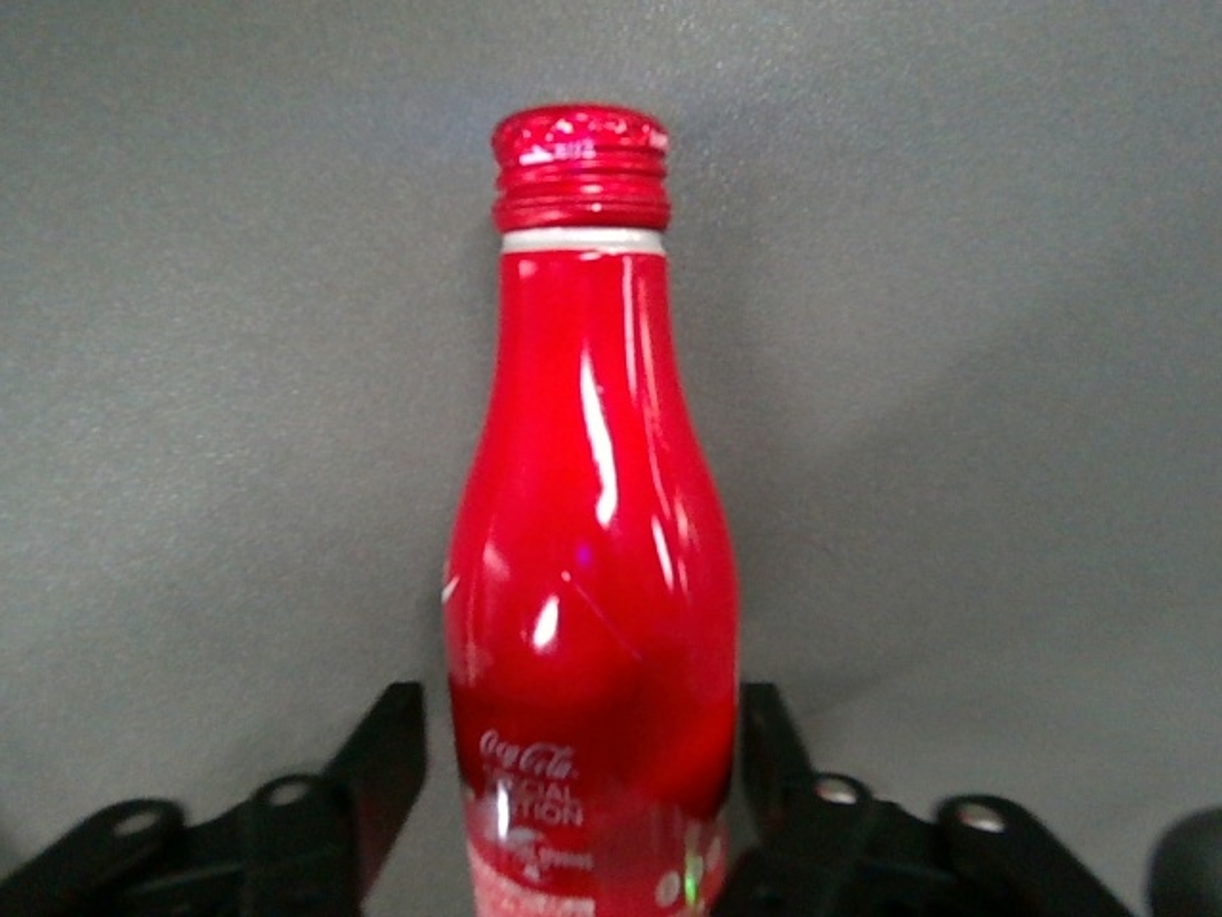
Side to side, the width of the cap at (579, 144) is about 2 cm.
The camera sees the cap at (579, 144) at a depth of 11 cm.
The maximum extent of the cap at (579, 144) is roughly 3 cm.
